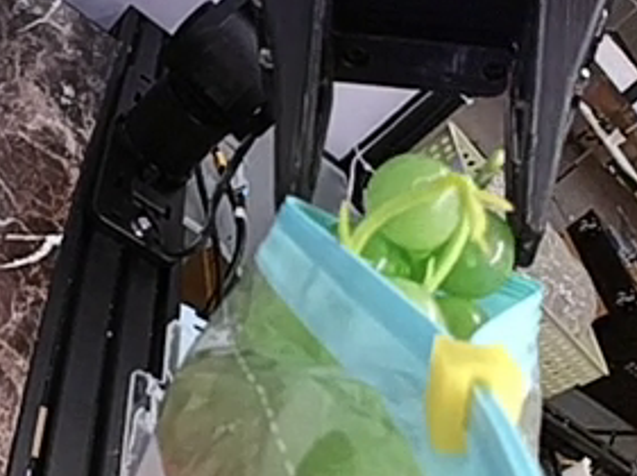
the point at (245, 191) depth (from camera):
60 cm.
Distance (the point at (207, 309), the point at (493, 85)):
33 cm.
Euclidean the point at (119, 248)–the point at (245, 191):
14 cm.
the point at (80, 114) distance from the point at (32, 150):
7 cm.
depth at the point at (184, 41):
47 cm.
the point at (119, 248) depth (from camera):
48 cm.
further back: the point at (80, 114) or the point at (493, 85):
The point at (80, 114).
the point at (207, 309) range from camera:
51 cm.
